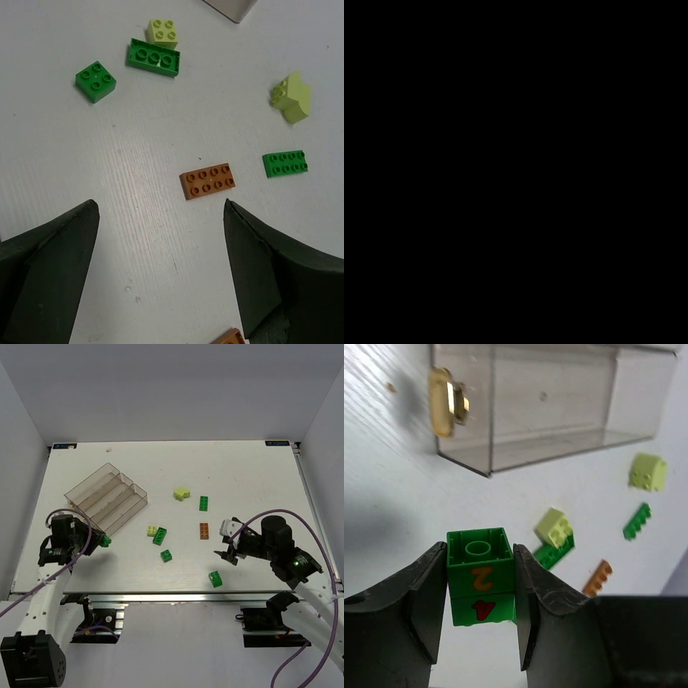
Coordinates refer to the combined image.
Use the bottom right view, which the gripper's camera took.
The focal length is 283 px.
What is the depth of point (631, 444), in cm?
38.6
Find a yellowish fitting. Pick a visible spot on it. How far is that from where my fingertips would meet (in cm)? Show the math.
Where the fingertips would meet: at (481, 550), depth ≈ 14.9 cm
Yellowish fitting: at (446, 401), depth ≈ 15.8 cm
Forward = object depth − fingertip depth = 15.8 − 14.9 = 0.9 cm
Right of the fingertips ≈ -2.0 cm
Down from the fingertips ≈ -8.3 cm
Straight-line distance = √(forward² + right² + down²) = √(0.9² + (-2.0)² + (-8.3)²) = 8.6 cm
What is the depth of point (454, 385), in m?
0.159
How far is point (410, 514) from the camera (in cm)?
21.8
